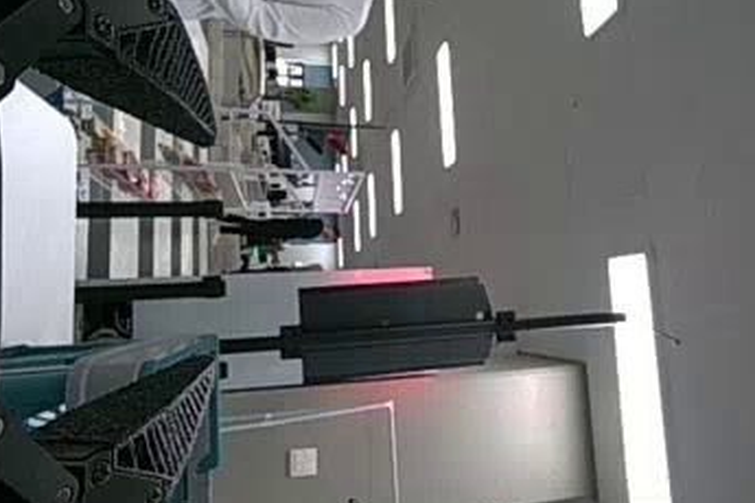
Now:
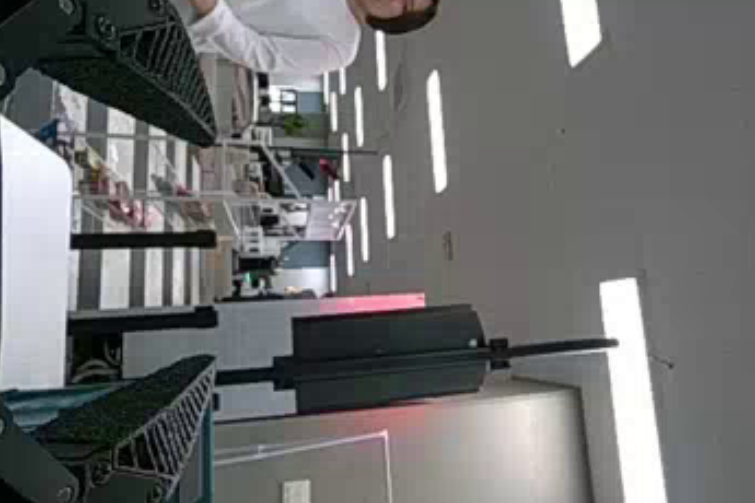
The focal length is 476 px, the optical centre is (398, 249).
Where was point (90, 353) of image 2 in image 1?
[101, 321]
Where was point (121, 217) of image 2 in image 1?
[129, 187]
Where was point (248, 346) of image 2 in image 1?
[255, 315]
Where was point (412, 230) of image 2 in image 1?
[420, 206]
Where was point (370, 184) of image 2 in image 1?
[379, 160]
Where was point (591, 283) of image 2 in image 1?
[599, 259]
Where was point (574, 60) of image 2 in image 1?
[589, 29]
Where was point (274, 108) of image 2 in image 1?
[281, 81]
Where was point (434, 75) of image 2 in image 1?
[444, 47]
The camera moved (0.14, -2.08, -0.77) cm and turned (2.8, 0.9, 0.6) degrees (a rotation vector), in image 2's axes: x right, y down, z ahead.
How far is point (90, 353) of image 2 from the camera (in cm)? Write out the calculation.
In image 1: (101, 321)
Lens distortion: small
Without the rotation = (101, 321) rotated by (-2.8, -0.9, -0.6) degrees = (89, 349)
Disparity in y = 349 - 353 = -4 px, too small to triangulate
Depth ~ 219.0 cm
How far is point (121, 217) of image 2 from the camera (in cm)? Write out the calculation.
In image 1: (129, 187)
Lens distortion: small
Without the rotation = (129, 187) rotated by (-2.8, -0.9, -0.6) degrees = (120, 213)
Disparity in y = 213 - 217 = -4 px, too small to triangulate
Depth ~ 200.9 cm
